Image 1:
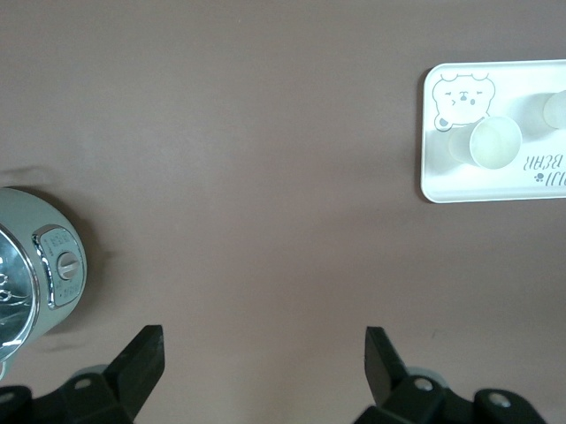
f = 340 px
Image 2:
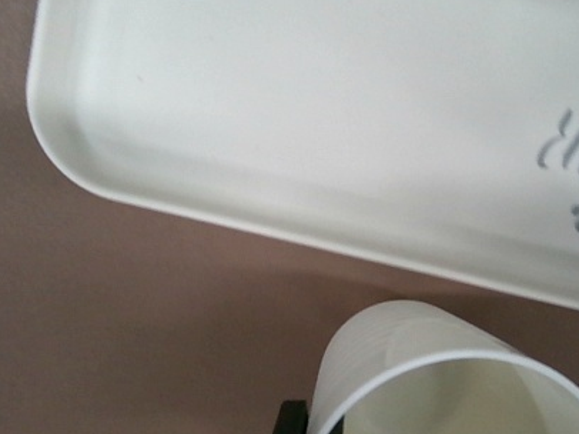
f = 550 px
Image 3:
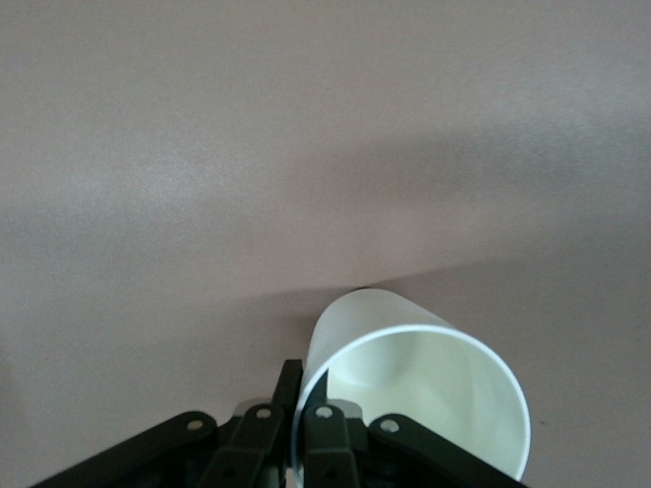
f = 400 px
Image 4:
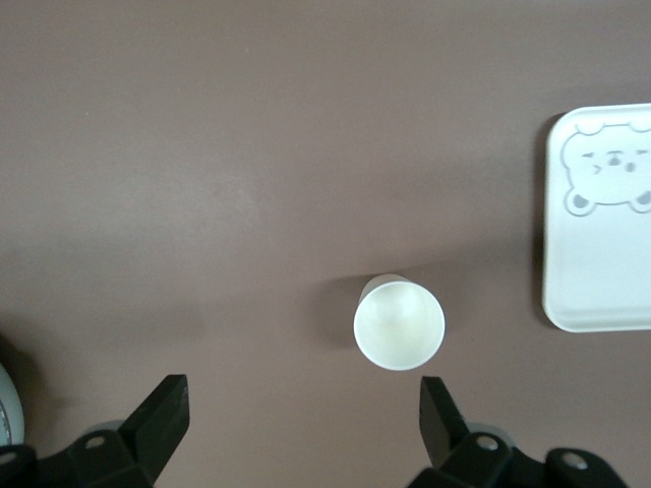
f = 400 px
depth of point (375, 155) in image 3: 187mm
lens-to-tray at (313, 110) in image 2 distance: 202mm
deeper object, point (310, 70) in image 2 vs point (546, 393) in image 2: Point (310, 70) in image 2
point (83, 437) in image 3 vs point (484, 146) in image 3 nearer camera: Point (484, 146) in image 3
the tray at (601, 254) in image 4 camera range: 397mm
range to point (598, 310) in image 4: 405mm
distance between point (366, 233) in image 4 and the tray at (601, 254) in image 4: 239mm
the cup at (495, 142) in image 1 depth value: 503mm
